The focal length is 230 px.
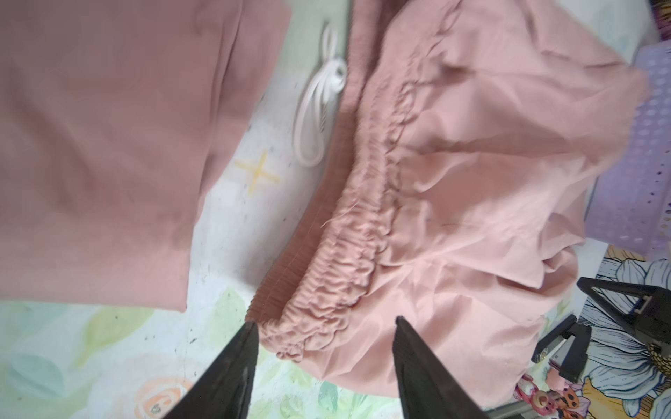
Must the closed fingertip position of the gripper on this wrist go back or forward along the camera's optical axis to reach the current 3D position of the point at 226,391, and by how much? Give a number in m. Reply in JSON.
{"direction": "back", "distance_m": 0.027}

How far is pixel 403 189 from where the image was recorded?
0.533 ft

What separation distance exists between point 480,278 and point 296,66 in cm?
26.4

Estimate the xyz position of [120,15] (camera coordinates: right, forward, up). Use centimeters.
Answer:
(-9.3, 10.6, 7.9)

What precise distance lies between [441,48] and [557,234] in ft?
0.864

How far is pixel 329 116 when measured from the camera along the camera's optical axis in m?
0.183

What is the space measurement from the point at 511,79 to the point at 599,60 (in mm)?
171

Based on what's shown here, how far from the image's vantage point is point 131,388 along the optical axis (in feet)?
0.538

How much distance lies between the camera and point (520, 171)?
0.594ft

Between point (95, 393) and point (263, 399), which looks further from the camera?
point (263, 399)

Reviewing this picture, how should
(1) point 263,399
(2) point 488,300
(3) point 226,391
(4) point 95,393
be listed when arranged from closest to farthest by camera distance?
(3) point 226,391 → (4) point 95,393 → (1) point 263,399 → (2) point 488,300

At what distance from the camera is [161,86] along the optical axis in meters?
0.114

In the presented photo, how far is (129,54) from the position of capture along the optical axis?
11.0cm

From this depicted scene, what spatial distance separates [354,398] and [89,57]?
1.114ft

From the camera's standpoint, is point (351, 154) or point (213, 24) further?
point (351, 154)

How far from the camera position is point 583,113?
0.281 meters

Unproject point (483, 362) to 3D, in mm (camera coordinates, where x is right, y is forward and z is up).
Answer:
(220, 331, -212)

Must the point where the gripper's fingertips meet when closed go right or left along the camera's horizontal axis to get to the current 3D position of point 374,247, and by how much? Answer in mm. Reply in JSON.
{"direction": "right", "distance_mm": 30}

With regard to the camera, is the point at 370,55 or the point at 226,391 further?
the point at 370,55

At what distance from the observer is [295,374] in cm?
22.2

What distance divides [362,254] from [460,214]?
0.072 metres

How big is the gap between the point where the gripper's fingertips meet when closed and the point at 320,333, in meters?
0.054

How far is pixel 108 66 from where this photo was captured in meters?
0.108

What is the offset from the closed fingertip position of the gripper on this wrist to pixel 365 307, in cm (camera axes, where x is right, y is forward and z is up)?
(2.5, 5.4, -1.1)

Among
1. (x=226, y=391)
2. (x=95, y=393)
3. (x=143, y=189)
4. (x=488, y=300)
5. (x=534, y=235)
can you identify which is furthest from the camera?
(x=488, y=300)

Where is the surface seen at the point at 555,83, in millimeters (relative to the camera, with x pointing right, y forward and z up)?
(242, 249, 117)

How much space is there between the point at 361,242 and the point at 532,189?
14.4 cm
